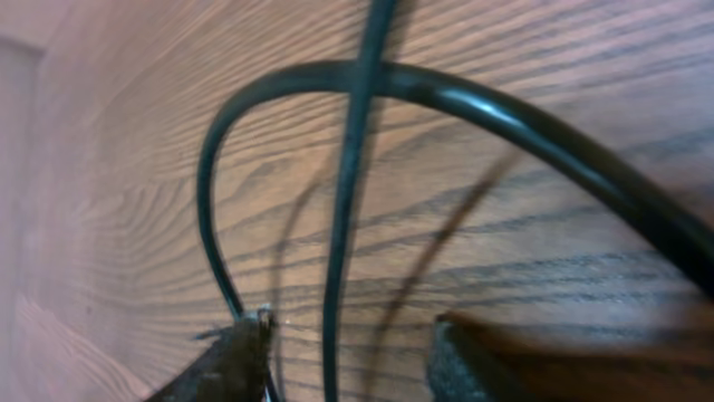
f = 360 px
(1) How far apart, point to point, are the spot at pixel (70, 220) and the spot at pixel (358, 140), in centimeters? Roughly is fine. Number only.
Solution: 40
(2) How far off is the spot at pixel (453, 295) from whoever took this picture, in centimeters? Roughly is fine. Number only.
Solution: 10
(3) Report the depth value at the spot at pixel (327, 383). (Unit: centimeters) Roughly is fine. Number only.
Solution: 12
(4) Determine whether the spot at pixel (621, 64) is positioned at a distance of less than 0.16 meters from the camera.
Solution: Yes
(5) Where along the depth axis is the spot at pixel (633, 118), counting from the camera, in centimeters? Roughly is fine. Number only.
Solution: 8
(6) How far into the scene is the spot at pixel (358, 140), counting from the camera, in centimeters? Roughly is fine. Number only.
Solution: 12
